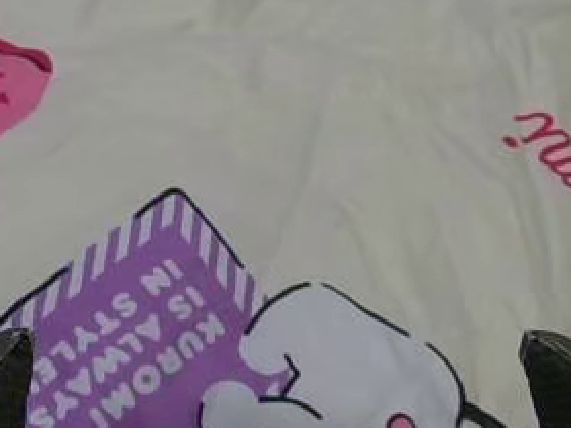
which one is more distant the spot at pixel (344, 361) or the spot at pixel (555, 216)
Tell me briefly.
That would be the spot at pixel (555, 216).
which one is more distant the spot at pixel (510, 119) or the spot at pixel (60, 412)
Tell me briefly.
That would be the spot at pixel (510, 119).
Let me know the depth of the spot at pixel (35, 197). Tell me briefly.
Close to 33.1cm.
